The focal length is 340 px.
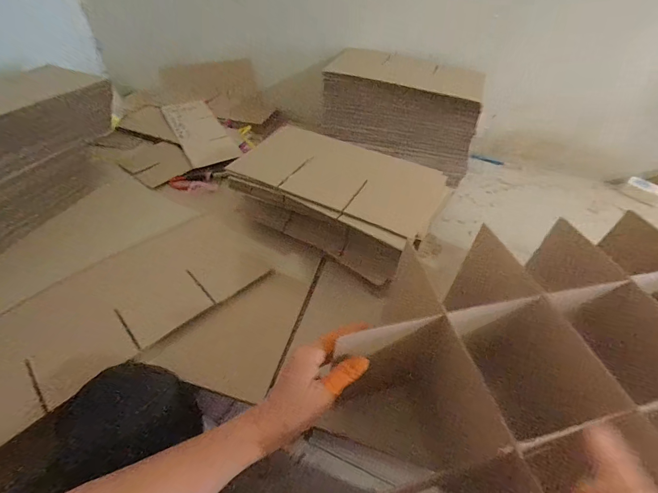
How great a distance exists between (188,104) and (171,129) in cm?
10.8

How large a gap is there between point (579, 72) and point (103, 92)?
3.452ft

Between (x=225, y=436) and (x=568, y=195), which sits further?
(x=568, y=195)

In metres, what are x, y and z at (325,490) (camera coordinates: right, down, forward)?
(-0.007, 0.518, 0.711)

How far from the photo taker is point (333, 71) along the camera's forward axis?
2.217 ft

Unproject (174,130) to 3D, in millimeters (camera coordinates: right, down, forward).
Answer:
(-381, -287, 828)

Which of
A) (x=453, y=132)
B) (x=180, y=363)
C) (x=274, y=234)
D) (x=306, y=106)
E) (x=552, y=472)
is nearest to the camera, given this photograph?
(x=552, y=472)

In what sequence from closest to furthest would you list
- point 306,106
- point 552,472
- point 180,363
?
point 552,472, point 180,363, point 306,106

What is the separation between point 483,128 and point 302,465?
0.920m

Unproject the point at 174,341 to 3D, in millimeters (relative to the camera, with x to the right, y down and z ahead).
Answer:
(-218, 133, 471)

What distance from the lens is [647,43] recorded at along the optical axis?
73.5 cm

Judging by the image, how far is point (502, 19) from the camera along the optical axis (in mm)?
781

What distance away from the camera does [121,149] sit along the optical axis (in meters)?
0.749

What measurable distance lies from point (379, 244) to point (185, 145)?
1.866ft

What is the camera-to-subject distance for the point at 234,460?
31.4cm

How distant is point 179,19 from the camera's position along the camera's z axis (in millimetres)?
892

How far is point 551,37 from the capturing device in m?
0.771

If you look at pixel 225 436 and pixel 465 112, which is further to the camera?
pixel 465 112

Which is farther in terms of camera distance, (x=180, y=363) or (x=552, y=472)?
(x=180, y=363)

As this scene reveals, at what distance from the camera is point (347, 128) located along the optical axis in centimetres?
74.0

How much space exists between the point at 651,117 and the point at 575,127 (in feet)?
0.501

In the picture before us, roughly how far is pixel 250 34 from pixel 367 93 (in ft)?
1.646

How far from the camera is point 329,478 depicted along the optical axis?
2.377 feet
